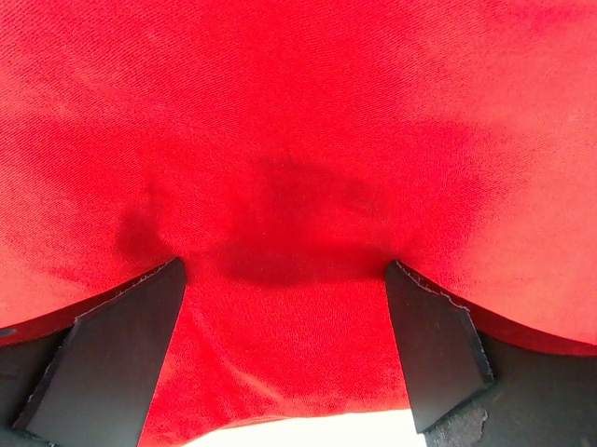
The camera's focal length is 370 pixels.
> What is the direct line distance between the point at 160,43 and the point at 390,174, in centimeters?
approx. 8.5 cm
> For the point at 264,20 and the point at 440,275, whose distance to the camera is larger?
the point at 440,275
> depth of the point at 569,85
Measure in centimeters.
approx. 11.7 cm
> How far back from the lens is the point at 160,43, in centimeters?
approx. 10.6 cm
